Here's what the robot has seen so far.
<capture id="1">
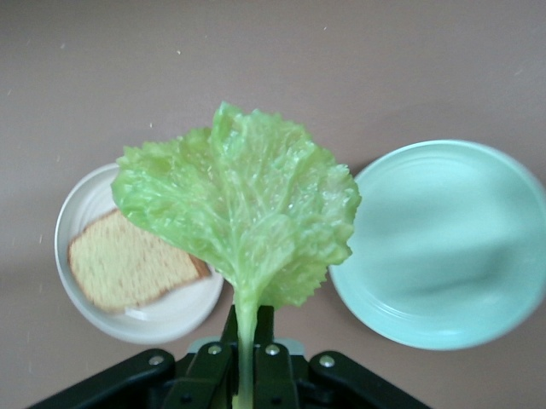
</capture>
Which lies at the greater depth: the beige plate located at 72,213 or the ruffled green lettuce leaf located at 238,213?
The beige plate

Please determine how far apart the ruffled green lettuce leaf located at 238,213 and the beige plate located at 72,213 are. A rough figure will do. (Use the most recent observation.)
31 cm

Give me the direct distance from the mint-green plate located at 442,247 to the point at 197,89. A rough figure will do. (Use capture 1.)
30 cm

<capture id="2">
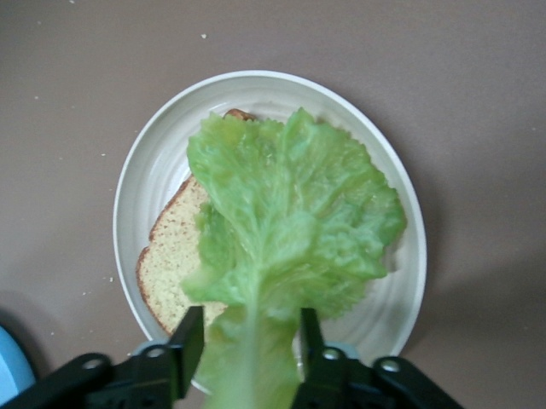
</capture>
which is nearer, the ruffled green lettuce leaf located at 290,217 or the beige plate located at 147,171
The ruffled green lettuce leaf

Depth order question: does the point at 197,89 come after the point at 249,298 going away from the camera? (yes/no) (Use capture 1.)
Yes

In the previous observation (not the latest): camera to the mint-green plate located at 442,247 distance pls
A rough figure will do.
32 cm

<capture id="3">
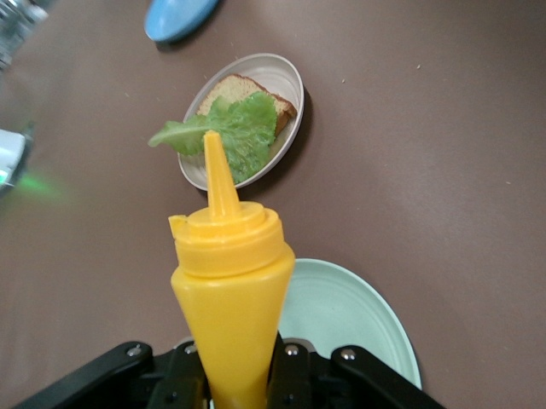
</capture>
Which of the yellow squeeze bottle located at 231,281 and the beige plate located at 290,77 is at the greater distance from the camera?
The beige plate

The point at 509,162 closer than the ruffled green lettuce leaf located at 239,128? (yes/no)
Yes

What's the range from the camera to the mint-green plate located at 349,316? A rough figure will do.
28 cm

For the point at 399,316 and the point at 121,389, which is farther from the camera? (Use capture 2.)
The point at 399,316

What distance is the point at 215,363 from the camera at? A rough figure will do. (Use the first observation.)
11 cm

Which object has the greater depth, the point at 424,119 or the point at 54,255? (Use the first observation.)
The point at 54,255

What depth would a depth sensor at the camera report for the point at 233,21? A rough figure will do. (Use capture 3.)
54 cm

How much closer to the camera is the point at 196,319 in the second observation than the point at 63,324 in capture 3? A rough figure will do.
36 cm

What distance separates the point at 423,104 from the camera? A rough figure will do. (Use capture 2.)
17 cm

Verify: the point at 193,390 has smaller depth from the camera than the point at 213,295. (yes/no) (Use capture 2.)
No

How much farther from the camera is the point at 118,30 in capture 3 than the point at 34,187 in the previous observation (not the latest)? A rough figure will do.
47 cm

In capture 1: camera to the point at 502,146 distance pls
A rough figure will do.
31 cm

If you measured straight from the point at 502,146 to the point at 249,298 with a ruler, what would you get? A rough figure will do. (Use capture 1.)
30 cm

